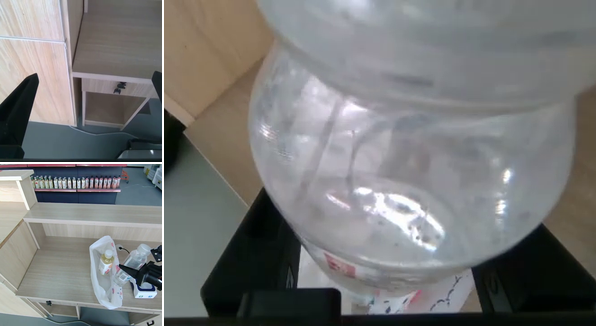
### Depth reading at pixel x=227, y=208? Use a full sentence.
Relative to the camera, pixel x=227, y=208 sits at a depth of 1.286 meters.

### Which of pixel x=588, y=261 or pixel x=166, y=196 is the shorter distance from the camera? Use a full sentence.
For pixel x=588, y=261 versus pixel x=166, y=196, closer to the camera is pixel x=588, y=261.

### What's the camera depth reading for pixel x=181, y=111? Use a full sentence.
From the viewpoint of this photo, pixel x=181, y=111 is 0.520 meters away.

### How far does pixel x=194, y=55 lie from the point of view of this shot? Use a full sentence.
From the viewpoint of this photo, pixel x=194, y=55 is 0.490 meters away.

### Checking: how far is pixel x=181, y=111 from pixel x=583, y=107? Use a full sentence.
From pixel x=181, y=111 to pixel x=583, y=107 it is 0.637 meters.

### What depth would a depth sensor at the camera report for pixel x=583, y=107? Use a full sentence.
Pixel x=583, y=107 is at a depth of 0.383 meters.

### Could you work out the distance between pixel x=227, y=208 and pixel x=588, y=261? Use a full sentence.
Pixel x=227, y=208 and pixel x=588, y=261 sit about 1.340 meters from each other.

### How far is pixel x=206, y=129 from where the picture was taken? Use a full sentence.
Along the camera's viewing axis, pixel x=206, y=129 is 0.517 meters out.

